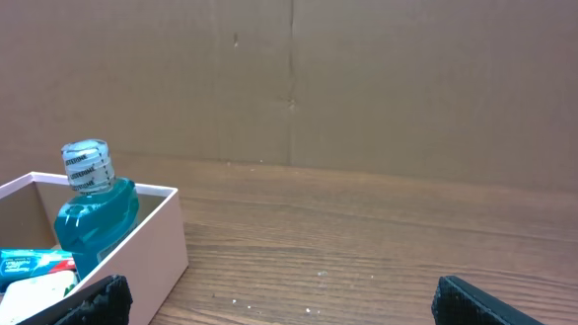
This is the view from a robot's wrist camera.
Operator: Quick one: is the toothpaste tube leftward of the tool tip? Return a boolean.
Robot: True
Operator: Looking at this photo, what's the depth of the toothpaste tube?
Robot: 30.6 cm
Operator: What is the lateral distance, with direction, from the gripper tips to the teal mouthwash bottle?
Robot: Left 13.8 cm
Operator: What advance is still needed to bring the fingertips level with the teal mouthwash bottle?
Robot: 13.4 cm
